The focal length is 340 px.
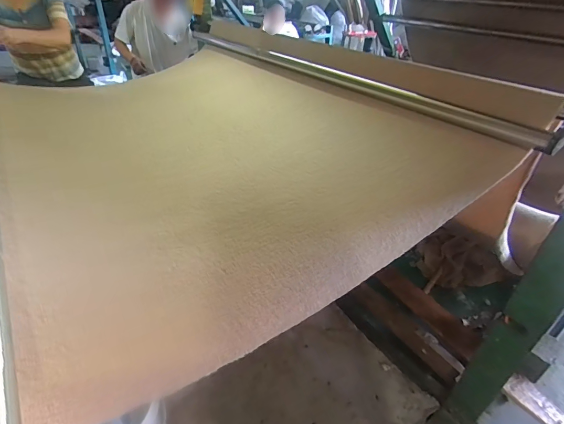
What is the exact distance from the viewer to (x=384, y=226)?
77.3 cm

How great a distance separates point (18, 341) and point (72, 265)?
16.4cm

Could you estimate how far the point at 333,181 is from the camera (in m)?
0.88

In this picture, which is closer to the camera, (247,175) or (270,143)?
(247,175)

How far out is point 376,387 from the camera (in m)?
1.66

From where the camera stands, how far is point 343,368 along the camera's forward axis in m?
1.74

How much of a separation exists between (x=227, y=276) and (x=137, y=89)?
1236 mm

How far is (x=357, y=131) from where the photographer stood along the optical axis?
107.9 cm

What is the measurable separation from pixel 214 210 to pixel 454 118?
77.9 centimetres

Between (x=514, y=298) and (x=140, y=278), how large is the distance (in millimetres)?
1110

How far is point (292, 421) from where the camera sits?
147.1 centimetres

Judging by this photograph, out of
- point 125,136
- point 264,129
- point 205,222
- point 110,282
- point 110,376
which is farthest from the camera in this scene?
point 264,129

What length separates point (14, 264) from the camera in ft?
1.75

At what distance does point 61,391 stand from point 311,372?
1.40 meters

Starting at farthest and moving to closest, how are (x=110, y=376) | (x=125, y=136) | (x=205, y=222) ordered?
(x=125, y=136) > (x=205, y=222) > (x=110, y=376)

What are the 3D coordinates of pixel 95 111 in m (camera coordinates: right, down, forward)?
(-0.702, -0.378, 1.251)

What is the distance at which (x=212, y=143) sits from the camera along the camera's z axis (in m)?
1.17

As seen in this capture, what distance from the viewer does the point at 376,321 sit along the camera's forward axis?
177.7 cm

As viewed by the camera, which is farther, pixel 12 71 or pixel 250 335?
pixel 12 71

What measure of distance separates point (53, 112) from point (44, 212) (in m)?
0.65

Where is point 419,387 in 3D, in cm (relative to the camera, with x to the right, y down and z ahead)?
(65.6, 83.8, 163.7)

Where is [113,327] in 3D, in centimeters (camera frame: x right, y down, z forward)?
(-24.7, 16.9, 48.7)

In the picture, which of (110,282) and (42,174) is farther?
(42,174)
